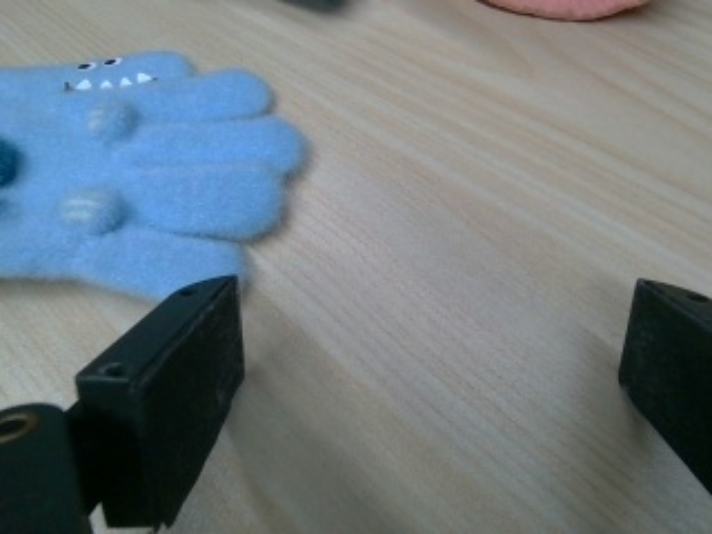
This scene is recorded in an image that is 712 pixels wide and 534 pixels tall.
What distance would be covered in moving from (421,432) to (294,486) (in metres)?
0.026

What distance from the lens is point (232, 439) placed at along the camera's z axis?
9.7cm

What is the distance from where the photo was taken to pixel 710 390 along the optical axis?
65 mm

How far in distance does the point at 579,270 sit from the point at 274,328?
0.072 meters

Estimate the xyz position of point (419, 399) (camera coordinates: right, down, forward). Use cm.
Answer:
(1.3, 2.7, 9.9)

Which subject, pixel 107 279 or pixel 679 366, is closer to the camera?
pixel 679 366

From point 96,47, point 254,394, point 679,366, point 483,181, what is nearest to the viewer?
point 679,366

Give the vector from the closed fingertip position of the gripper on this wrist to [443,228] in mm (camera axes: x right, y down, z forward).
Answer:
(7, -16, 8)

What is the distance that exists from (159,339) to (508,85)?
0.407 feet

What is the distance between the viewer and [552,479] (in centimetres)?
9.1

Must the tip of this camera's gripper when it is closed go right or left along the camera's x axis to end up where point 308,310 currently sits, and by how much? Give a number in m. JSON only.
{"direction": "left", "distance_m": 0.026}

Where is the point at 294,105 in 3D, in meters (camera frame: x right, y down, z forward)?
(-0.018, -0.047, 0.143)

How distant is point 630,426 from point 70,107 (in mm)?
154

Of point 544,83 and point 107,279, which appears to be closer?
point 107,279

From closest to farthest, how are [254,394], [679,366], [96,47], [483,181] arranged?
[679,366] < [254,394] < [483,181] < [96,47]

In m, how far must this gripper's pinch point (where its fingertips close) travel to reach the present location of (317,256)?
0.027

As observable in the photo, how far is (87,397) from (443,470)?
0.064 metres

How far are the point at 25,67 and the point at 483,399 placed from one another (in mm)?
153

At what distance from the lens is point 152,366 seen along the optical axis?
0.061 metres

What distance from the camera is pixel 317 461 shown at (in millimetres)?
94

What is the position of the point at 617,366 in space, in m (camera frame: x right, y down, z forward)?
(0.056, 0.021, 0.101)

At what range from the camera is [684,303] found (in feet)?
0.235

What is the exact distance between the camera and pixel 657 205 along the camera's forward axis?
0.395ft

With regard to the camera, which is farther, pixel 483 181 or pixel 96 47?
pixel 96 47

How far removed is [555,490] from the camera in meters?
0.090

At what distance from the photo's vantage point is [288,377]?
10.3cm

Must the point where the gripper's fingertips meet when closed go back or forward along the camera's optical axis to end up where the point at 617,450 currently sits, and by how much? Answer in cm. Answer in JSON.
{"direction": "back", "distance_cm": 1.9}
